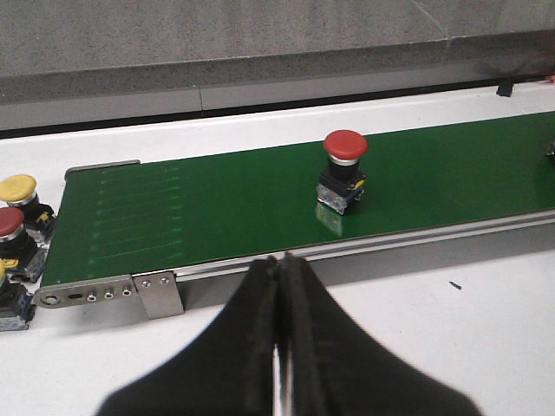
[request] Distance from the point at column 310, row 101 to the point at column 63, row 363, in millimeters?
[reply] 485 mm.
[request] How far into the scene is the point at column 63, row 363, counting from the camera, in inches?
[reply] 15.2 in.
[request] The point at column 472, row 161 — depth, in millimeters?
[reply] 477 mm.
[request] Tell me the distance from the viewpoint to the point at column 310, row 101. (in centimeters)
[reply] 68.3 cm.
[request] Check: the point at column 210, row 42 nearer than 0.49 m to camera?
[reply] No.
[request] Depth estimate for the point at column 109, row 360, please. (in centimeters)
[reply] 38.8 cm.
